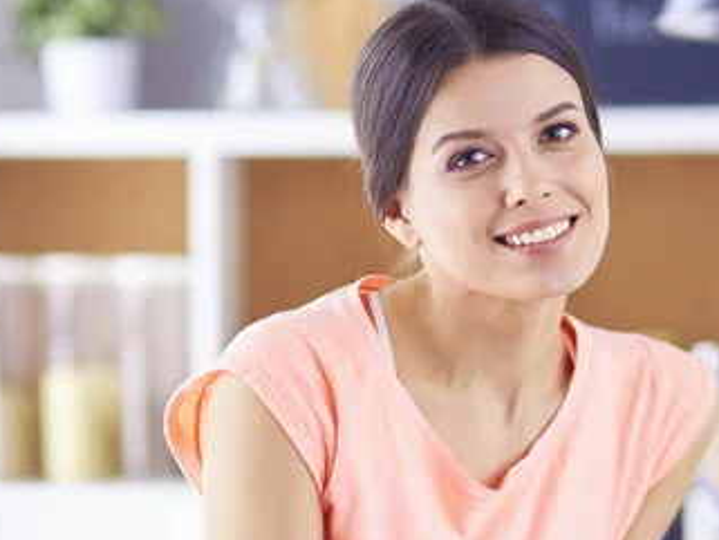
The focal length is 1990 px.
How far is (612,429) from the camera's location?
1.82m

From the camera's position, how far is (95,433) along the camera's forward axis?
387 centimetres

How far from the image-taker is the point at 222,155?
3.85 meters

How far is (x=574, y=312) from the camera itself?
13.6ft

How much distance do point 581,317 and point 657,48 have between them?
0.58m

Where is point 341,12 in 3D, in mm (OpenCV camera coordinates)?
(-35, -508, 3944)

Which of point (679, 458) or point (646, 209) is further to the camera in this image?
point (646, 209)

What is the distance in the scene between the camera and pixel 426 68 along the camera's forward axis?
1.73 meters

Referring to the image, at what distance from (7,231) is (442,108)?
102 inches

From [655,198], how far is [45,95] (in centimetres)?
126

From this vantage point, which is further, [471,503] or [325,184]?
[325,184]

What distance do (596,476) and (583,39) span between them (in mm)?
2257

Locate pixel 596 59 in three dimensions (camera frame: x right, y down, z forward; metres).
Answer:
(0.47, -0.42, 3.93)

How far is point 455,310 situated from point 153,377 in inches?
87.4

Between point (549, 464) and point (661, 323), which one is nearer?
point (549, 464)

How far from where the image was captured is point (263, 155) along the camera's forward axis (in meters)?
3.94

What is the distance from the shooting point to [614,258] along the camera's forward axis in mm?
4066

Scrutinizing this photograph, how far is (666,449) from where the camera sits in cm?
186

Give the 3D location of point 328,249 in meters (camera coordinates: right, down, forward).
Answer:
(-0.06, -0.04, 4.12)

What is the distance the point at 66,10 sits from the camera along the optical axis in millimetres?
3885

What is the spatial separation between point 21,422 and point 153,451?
0.26 meters
